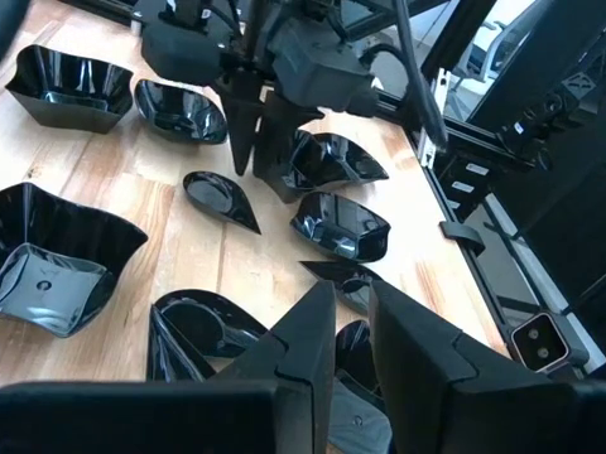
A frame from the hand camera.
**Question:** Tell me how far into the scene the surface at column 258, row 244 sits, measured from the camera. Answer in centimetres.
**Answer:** 35.0

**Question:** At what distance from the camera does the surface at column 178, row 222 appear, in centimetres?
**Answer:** 33.3

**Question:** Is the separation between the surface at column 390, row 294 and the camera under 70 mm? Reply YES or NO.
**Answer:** NO

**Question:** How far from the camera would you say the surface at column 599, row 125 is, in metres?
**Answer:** 1.986

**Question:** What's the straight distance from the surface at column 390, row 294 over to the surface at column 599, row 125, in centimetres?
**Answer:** 245.0

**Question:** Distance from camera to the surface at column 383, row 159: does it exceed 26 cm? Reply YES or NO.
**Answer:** YES

